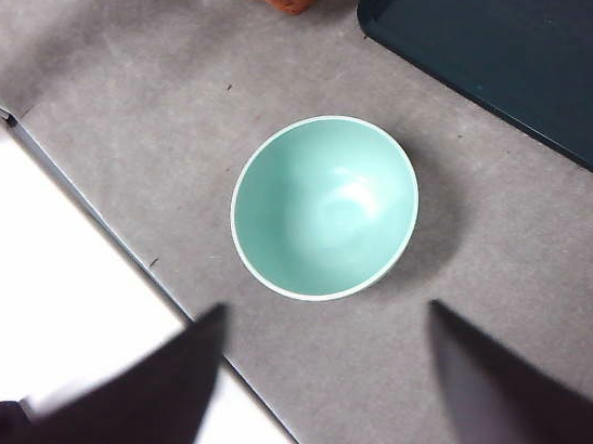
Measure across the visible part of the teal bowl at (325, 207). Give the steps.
Actual size ≈ 11.7 cm
Edges: (231, 209), (417, 209)
Size in pixels = 417 - 231 = 186 px
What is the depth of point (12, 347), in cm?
38.4
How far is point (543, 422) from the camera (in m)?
0.07
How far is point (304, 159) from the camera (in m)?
0.34
